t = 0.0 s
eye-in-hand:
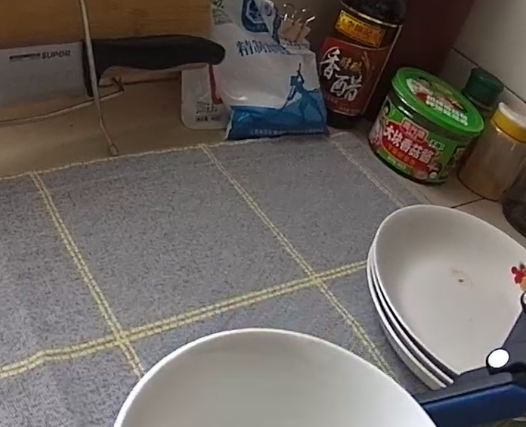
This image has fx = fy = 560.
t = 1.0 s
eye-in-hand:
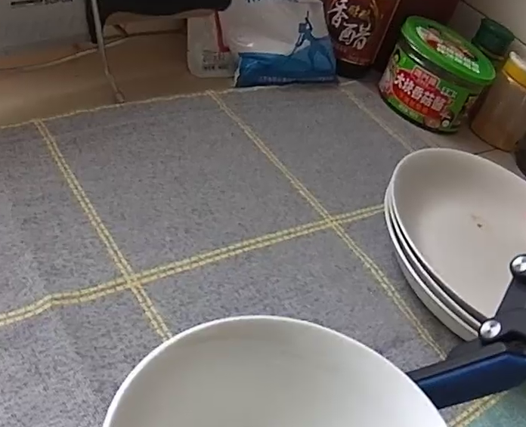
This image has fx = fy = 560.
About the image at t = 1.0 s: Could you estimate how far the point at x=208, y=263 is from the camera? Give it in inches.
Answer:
about 12.5 inches
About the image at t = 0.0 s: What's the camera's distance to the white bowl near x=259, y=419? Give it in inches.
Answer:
about 6.7 inches
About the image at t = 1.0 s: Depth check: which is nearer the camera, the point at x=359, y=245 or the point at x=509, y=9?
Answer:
the point at x=359, y=245
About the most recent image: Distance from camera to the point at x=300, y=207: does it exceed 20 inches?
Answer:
no
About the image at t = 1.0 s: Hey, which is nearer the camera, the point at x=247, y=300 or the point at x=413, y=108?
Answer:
the point at x=247, y=300
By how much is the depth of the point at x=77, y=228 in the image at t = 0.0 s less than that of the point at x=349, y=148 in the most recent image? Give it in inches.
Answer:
3.9 inches
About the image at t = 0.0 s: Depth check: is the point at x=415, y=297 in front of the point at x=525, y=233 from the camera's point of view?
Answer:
yes
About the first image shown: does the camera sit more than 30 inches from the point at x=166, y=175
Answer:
no
